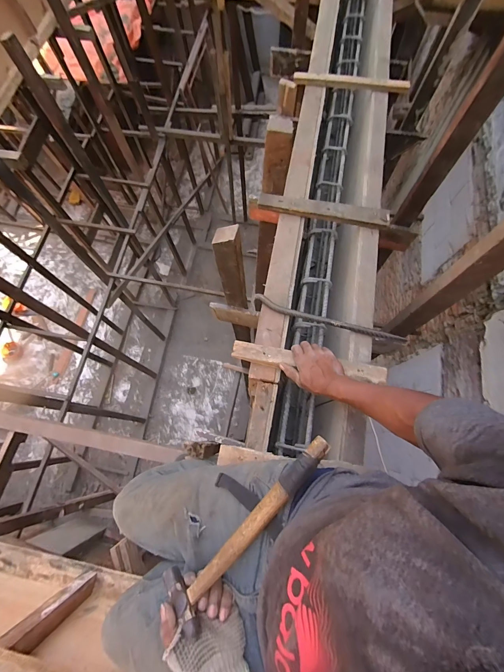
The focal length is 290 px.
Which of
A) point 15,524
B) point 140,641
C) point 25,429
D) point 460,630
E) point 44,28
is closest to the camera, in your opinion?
point 460,630

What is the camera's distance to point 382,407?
488mm

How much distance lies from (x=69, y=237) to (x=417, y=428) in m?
2.281

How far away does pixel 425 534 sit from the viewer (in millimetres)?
209

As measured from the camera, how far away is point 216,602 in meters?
0.437

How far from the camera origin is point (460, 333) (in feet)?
5.670

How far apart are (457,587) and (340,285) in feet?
2.671

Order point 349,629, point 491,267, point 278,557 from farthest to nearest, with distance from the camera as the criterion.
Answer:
1. point 491,267
2. point 278,557
3. point 349,629

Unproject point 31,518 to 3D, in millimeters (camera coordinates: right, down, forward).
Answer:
(-1098, 907, 1448)

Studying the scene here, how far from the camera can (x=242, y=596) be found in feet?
1.464

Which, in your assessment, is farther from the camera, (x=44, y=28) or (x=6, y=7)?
(x=44, y=28)

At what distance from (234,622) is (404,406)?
41.2 centimetres

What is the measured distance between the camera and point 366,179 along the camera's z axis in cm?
83.8

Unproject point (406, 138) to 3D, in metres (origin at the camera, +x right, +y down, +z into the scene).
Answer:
(0.770, -0.986, 1.450)

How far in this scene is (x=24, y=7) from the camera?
1525 millimetres

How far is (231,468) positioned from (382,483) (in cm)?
25.7

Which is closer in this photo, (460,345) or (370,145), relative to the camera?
(370,145)

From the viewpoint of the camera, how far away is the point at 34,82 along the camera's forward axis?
1555mm

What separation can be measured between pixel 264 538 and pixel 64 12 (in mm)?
2589

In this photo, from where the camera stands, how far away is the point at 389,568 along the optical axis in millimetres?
212

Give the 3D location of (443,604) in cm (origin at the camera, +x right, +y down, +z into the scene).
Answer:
(11.4, 16.0, 17.2)

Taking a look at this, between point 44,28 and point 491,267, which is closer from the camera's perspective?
point 491,267

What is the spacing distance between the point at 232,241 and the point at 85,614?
3.544 feet
